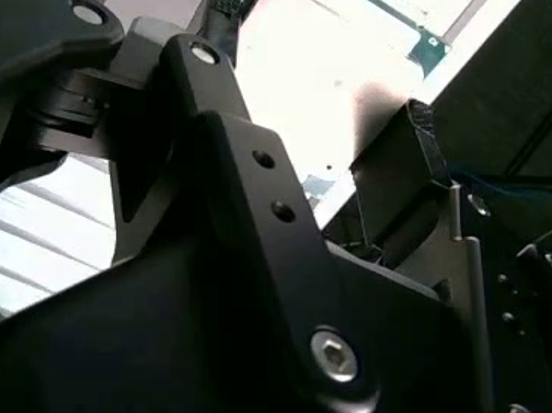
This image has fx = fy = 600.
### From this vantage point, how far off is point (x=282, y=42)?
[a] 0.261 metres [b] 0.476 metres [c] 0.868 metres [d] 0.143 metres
[d]

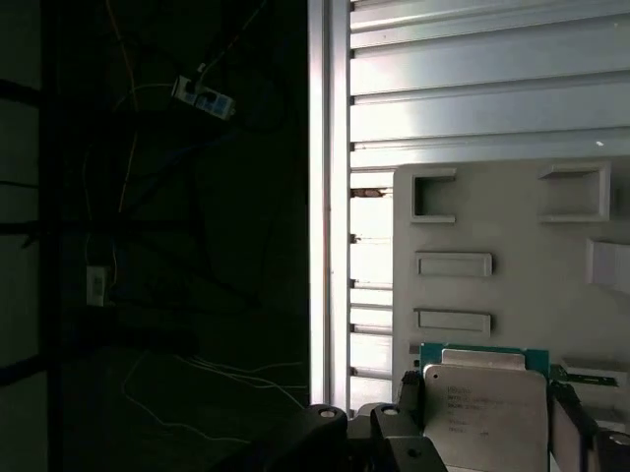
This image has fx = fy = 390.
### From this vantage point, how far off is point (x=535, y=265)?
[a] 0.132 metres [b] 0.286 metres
[b]

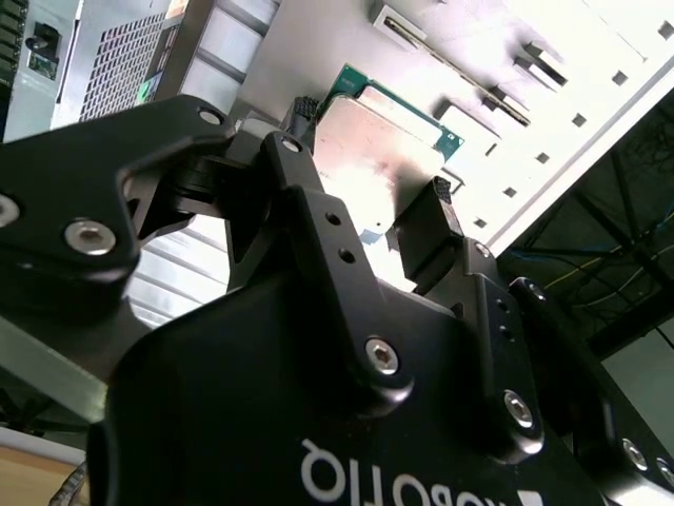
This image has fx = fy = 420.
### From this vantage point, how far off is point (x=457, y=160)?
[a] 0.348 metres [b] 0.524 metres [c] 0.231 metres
[a]

